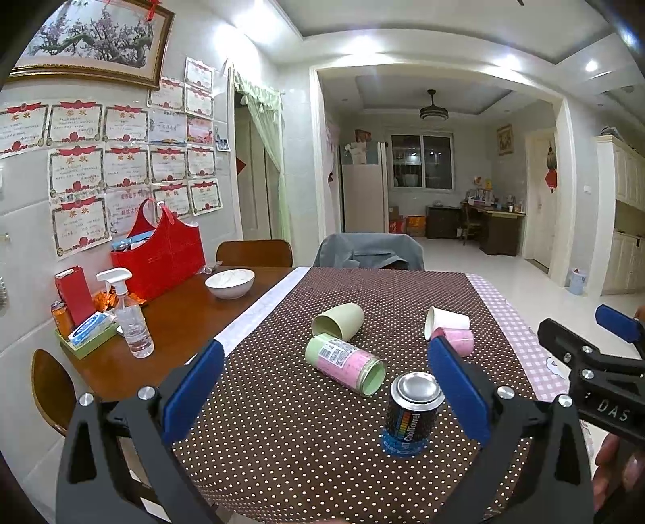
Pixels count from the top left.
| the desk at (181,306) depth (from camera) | 2.3ft |
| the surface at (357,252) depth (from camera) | 3.9ft |
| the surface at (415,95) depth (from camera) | 10.5ft |
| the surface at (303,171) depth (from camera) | 8.0ft |
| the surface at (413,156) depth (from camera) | 14.7ft |
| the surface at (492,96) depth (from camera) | 8.1ft |
